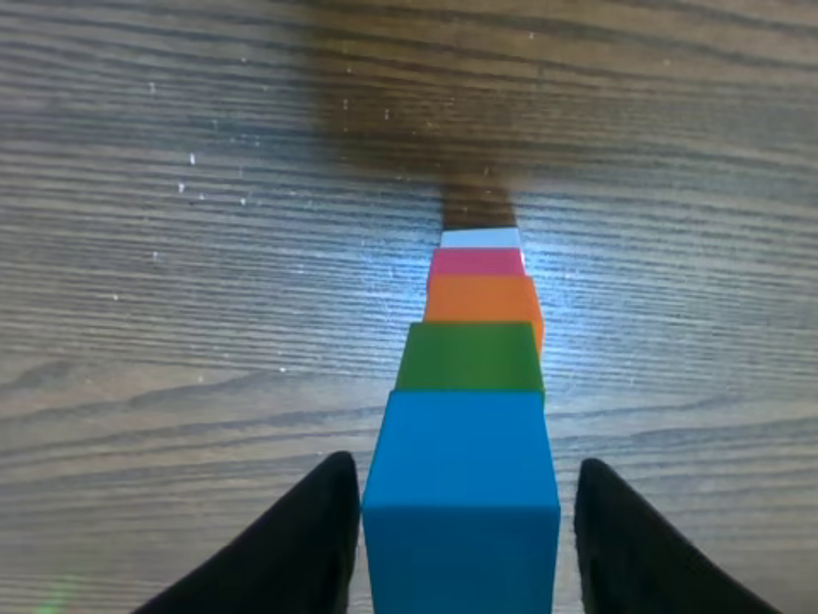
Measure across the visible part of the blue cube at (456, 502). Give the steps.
Actual size ~ 2.6 cm
Endpoints: (363, 502), (558, 502)
Apparent size = 558 - 363 = 195 px
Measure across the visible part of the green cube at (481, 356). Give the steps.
Actual size ~ 2.4 cm
Endpoints: (405, 355), (538, 357)
Apparent size = sqrt((538 - 405)**2 + (357 - 355)**2) = 133 px
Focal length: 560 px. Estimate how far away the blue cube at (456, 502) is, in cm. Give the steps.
Distance = focal length * actual size / apparent size = 560 * 2.6 / 195 = 7.5 cm
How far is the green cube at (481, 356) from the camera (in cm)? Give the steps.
Distance = focal length * actual size / apparent size = 560 * 2.4 / 133 = 10.1 cm
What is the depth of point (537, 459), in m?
0.080
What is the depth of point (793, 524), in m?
0.240
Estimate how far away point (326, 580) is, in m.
0.078
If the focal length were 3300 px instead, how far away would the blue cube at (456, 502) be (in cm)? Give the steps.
Distance = focal length * actual size / apparent size = 3300 * 2.6 / 195 = 44.0 cm
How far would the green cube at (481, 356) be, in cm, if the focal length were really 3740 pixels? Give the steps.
Distance = focal length * actual size / apparent size = 3740 * 2.4 / 133 = 67.5 cm
